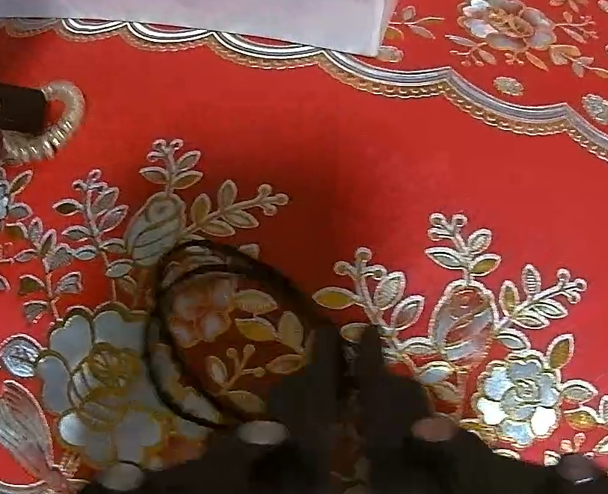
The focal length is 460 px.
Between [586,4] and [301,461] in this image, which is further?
[586,4]

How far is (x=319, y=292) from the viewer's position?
0.138 meters

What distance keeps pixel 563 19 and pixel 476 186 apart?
12.4 centimetres

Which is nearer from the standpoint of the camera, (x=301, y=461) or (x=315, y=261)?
(x=301, y=461)

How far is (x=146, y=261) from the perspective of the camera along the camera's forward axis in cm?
14.5

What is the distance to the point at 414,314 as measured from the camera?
0.133 meters

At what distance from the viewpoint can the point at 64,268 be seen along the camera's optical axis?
0.146 metres

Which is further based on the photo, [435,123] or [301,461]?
[435,123]

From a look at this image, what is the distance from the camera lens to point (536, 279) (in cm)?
13.4

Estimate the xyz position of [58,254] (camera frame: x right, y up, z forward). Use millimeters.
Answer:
(-88, -4, 148)

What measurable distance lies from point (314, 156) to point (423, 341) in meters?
0.072

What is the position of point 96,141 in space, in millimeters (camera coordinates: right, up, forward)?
(-84, 41, 168)

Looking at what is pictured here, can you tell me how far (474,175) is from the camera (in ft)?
0.496

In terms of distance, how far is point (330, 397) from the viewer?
0.309 ft

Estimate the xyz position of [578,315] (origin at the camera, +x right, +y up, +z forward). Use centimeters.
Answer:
(8.7, -2.3, 12.8)

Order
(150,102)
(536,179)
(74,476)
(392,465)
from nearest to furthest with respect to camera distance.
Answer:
1. (392,465)
2. (74,476)
3. (536,179)
4. (150,102)

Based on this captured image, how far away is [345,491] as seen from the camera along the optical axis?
0.114 meters

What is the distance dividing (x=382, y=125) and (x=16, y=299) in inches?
5.82

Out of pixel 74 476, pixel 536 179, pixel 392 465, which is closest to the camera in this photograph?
pixel 392 465

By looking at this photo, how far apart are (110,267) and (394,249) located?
0.306ft

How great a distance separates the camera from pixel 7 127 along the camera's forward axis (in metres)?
0.155

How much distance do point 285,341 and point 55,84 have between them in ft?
0.525

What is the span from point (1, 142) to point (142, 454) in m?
0.149
